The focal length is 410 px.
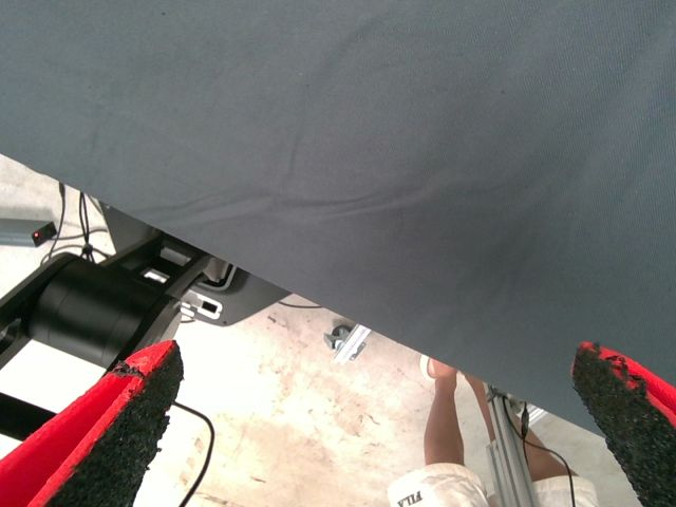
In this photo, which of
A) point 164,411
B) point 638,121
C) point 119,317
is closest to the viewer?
point 164,411

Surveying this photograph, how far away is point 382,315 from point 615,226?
6.14 inches

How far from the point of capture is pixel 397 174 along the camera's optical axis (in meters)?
0.24

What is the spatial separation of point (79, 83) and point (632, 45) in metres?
0.30

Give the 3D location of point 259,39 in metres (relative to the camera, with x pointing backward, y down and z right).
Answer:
(-0.216, -0.111, -0.046)

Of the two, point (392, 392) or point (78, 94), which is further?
point (392, 392)

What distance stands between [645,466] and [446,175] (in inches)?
7.27

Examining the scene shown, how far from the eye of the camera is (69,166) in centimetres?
25.5

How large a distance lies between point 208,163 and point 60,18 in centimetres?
10.7

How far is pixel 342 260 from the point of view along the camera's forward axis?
27.0cm

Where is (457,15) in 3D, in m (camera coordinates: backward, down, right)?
(-0.203, -0.117, 0.057)

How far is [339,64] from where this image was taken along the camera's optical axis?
0.22 metres

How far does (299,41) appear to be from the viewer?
0.705 ft

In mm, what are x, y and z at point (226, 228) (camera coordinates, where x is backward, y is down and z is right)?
(-265, -12, -77)

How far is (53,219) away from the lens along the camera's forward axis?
1.21 metres

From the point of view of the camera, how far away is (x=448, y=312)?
0.921ft

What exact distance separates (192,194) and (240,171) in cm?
3.6

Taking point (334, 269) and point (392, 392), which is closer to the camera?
point (334, 269)

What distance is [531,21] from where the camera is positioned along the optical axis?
0.658ft

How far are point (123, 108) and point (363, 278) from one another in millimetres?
181

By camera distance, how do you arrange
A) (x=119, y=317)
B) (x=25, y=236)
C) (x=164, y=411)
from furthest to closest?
1. (x=25, y=236)
2. (x=119, y=317)
3. (x=164, y=411)

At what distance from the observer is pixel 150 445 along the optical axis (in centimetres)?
8.2

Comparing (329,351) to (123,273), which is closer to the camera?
(123,273)
